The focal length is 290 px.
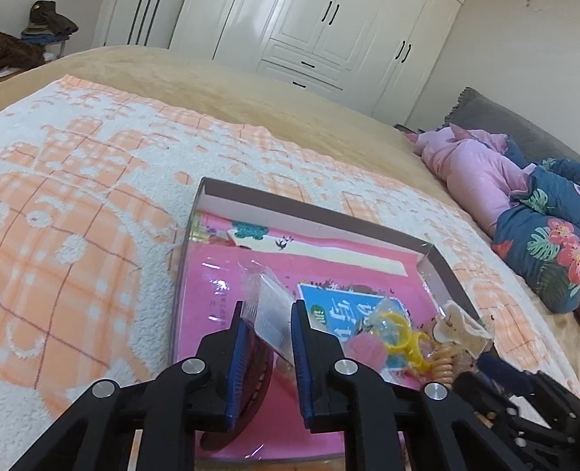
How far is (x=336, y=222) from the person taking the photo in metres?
0.31

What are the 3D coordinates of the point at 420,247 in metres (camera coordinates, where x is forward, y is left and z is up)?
(0.356, -0.169, -0.015)

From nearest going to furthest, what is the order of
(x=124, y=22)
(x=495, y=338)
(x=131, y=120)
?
(x=495, y=338) < (x=131, y=120) < (x=124, y=22)

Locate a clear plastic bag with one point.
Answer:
(270, 313)

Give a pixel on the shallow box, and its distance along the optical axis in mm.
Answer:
(308,215), 301 mm

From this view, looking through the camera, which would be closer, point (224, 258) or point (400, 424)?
point (400, 424)

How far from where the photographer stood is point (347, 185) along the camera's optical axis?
46.8 cm

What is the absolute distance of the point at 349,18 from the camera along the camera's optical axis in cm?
203.0

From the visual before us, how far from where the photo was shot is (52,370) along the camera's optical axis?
10.8 centimetres

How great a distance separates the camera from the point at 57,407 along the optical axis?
0.10 metres

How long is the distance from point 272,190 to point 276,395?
10.12 inches

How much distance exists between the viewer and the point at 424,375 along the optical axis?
0.691 feet

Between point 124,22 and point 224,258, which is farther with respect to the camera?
point 124,22

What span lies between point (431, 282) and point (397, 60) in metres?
2.74

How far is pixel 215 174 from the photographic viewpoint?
34.0cm

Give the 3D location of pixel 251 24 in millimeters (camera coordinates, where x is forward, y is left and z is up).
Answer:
(1976, 284, 1765)

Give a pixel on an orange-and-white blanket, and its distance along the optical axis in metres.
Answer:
(32, 246), 0.154 metres

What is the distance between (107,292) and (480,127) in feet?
7.05

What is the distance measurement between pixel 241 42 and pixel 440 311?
8.253 ft

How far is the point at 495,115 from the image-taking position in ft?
4.99
